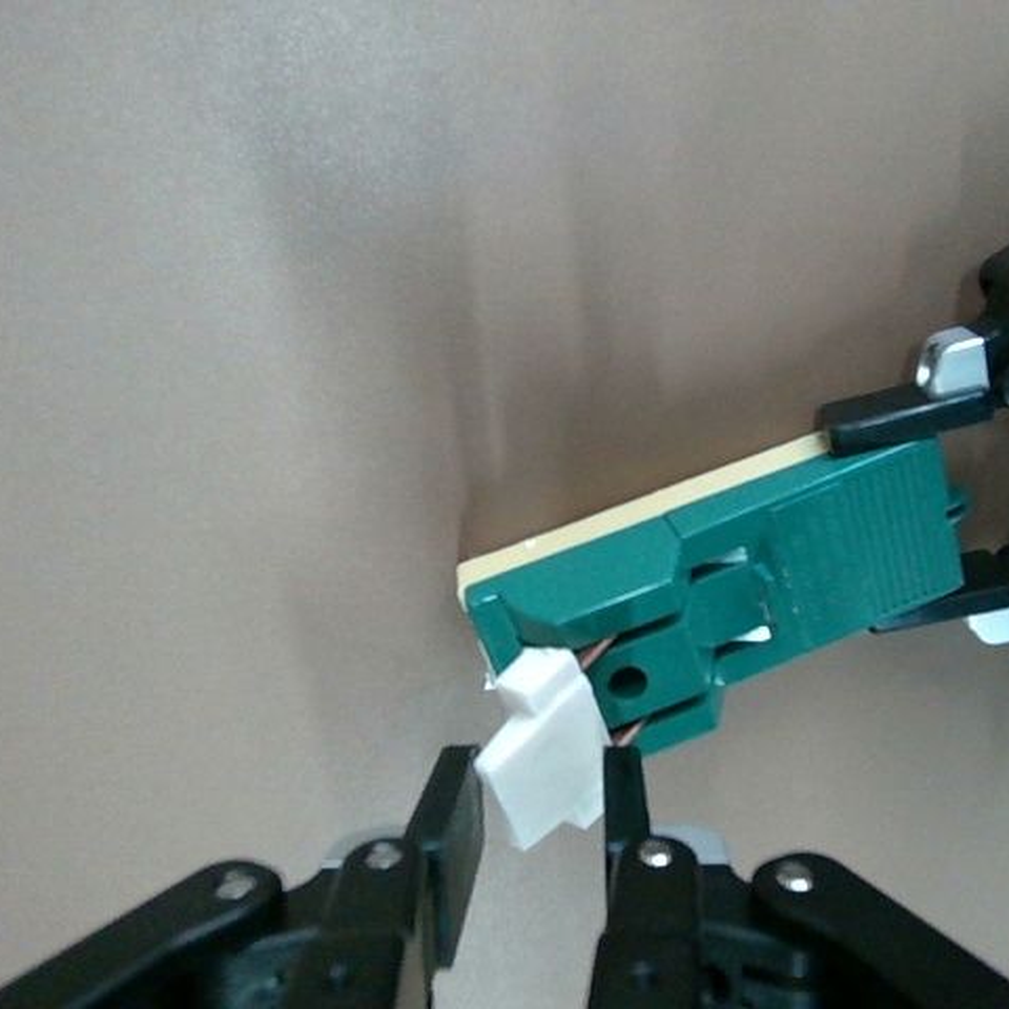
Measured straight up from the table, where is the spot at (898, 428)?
about 2.6 cm
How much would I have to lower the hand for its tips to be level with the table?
about 6.1 cm
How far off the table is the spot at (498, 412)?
about 0.0 cm
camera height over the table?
about 19.9 cm
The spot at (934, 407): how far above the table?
about 2.7 cm
